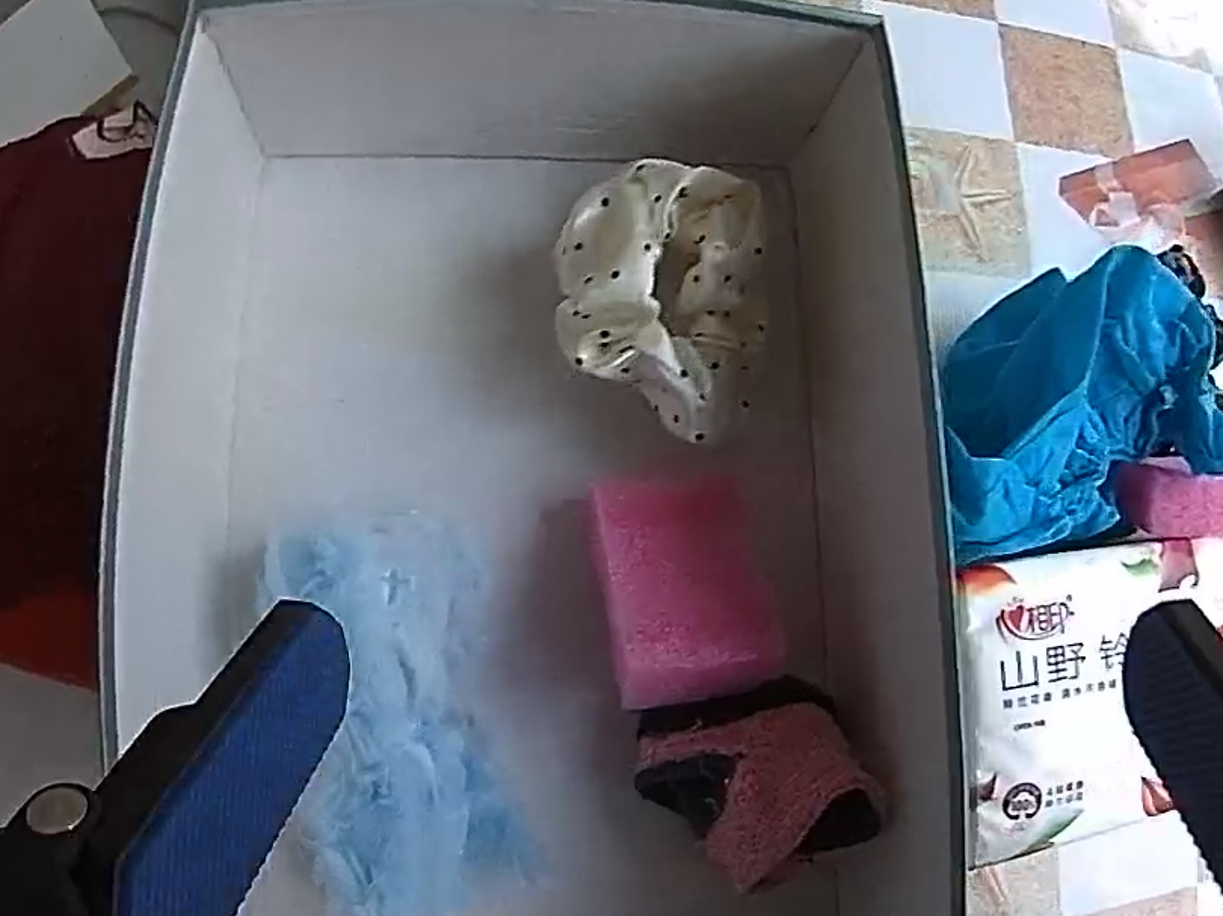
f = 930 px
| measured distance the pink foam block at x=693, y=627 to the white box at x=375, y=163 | 7.7 inches |
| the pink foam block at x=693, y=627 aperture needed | 1.8 inches |
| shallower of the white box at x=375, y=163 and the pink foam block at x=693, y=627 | the pink foam block |
